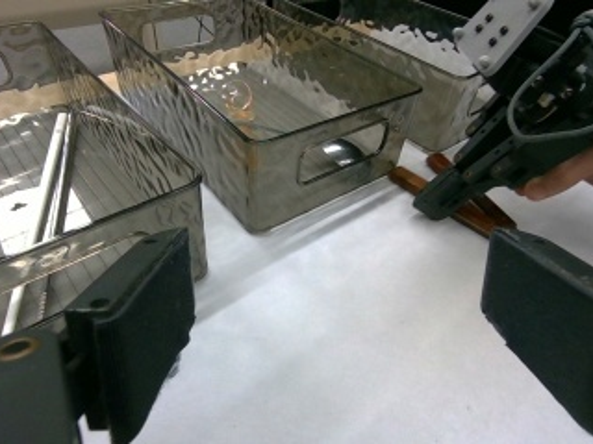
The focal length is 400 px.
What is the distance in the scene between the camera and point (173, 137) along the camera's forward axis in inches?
13.13

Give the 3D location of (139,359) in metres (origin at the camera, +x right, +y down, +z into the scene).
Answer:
(-0.028, 0.024, 0.071)

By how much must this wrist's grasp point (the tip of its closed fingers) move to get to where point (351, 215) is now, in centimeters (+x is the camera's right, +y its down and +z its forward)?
(2.9, -1.3, 19.0)

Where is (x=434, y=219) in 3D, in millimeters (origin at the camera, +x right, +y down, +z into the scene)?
(104, -2, 299)

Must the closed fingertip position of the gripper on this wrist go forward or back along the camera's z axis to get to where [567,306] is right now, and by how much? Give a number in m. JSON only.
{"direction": "back", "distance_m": 0.042}

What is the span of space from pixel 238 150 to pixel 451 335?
0.551ft

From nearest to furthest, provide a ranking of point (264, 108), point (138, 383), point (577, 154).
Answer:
1. point (138, 383)
2. point (577, 154)
3. point (264, 108)

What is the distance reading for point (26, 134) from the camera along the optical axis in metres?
0.347

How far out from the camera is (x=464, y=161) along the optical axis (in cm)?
28.0

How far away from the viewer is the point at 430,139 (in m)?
0.366

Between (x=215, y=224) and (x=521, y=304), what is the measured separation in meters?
0.230

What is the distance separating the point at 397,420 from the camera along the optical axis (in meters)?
0.196

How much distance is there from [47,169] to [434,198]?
0.946 ft

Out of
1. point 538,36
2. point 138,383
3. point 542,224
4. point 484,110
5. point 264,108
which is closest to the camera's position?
point 138,383

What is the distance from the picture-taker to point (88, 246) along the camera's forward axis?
0.584ft

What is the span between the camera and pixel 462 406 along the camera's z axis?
7.99 inches

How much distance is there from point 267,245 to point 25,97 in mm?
268

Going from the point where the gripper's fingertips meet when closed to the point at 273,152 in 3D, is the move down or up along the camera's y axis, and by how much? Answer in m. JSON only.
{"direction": "up", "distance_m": 0.049}

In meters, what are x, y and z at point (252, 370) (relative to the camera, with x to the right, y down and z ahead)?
(-0.023, 0.078, 0.210)

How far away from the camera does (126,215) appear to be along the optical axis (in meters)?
0.181

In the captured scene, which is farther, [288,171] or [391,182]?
[391,182]

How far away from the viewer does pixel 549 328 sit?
76mm

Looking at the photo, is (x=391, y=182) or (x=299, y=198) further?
(x=391, y=182)

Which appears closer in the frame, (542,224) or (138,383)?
(138,383)

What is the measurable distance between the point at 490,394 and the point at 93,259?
0.242m

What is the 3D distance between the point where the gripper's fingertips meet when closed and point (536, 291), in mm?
50

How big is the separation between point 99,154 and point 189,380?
214mm
